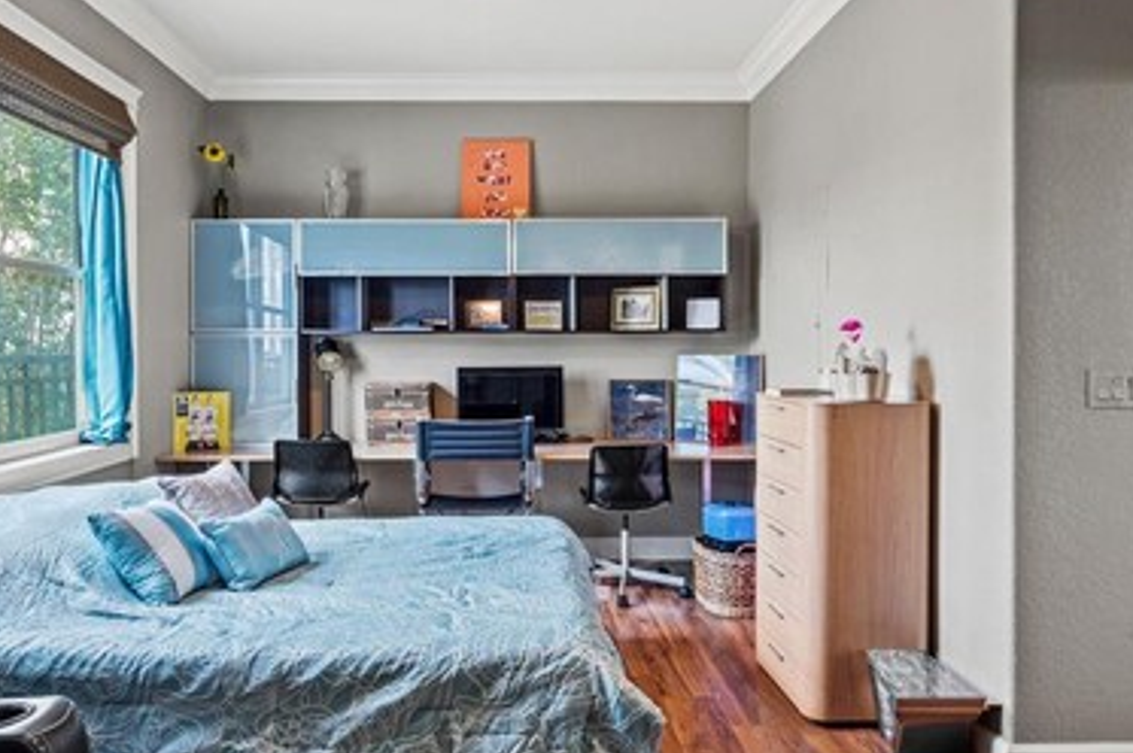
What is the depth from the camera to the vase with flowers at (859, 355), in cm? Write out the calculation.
Edges: (856, 316), (856, 401)
Actual size across the line of sight ≈ 30.8 cm
Size in the image = 401 - 316 = 85 px
Focal length ≈ 880 px
Distance = focal length × actual size / size in the image = 880 × 30.8 / 85 = 318.9 cm
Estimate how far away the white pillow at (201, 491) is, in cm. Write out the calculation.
Edges: (167, 500), (247, 479)
Actual size across the line of sight ≈ 29.4 cm
Size in the image = √((247 - 167)² + (500 - 479)²) = 83 px
Distance = focal length × actual size / size in the image = 880 × 29.4 / 83 = 311.7 cm
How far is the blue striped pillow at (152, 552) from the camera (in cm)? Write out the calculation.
Edges: (131, 505), (180, 602)
Actual size across the line of sight ≈ 30.8 cm
Size in the image = √((180 - 131)² + (602 - 505)²) = 109 px
Distance = focal length × actual size / size in the image = 880 × 30.8 / 109 = 248.7 cm
